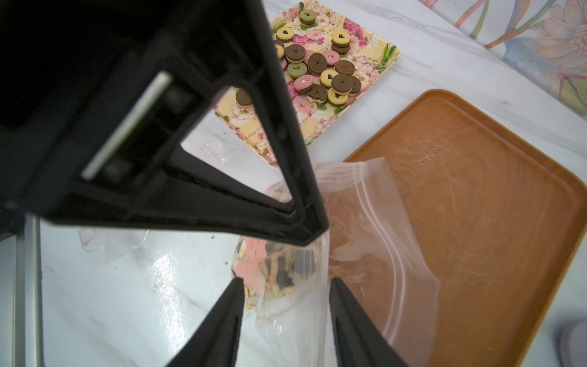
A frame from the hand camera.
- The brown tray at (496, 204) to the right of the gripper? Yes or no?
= Yes
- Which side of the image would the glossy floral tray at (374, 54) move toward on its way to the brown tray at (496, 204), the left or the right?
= right
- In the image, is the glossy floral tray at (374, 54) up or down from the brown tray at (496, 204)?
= up
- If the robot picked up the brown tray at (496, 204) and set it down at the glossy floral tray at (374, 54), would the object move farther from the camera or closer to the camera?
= farther
